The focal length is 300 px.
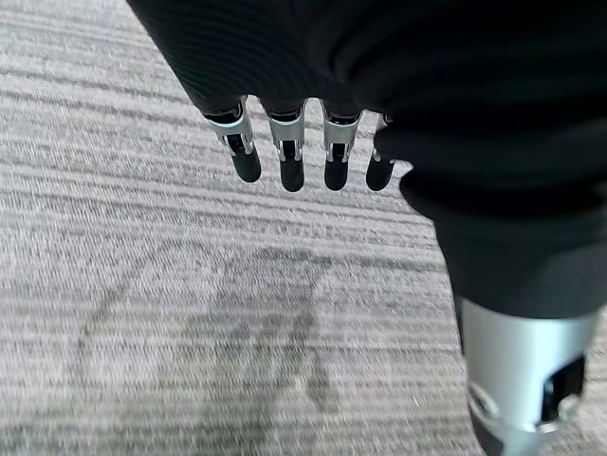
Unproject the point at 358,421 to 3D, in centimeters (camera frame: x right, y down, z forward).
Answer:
(3.1, 11.4, 19.3)

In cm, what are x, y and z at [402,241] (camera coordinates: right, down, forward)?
(8.1, -0.3, 26.0)

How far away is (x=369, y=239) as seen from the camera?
0.834 ft

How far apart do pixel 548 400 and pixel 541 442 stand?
14 millimetres

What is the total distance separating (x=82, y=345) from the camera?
0.178 meters

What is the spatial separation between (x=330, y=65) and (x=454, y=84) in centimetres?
2.5

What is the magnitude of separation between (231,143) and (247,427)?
0.161 metres

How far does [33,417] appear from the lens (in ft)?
0.520

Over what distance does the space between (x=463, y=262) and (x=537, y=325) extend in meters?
0.020

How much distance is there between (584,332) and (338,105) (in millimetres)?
102

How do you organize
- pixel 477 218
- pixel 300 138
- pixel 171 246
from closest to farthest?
1. pixel 477 218
2. pixel 300 138
3. pixel 171 246

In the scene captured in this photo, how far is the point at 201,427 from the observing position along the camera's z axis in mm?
173

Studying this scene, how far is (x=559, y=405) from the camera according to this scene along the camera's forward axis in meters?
0.069

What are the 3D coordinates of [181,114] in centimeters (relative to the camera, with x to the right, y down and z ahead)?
(-11.2, -11.4, 26.1)

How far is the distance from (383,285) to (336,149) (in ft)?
0.418

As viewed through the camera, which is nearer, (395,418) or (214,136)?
(395,418)

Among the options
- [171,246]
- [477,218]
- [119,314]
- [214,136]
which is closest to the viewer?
[477,218]

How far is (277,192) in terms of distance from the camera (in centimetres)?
25.3

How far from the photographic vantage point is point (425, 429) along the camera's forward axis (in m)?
0.199

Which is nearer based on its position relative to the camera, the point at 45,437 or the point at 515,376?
the point at 515,376

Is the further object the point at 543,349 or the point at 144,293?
the point at 144,293

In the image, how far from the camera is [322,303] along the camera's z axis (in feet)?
0.727

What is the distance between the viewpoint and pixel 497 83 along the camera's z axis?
1.74 inches
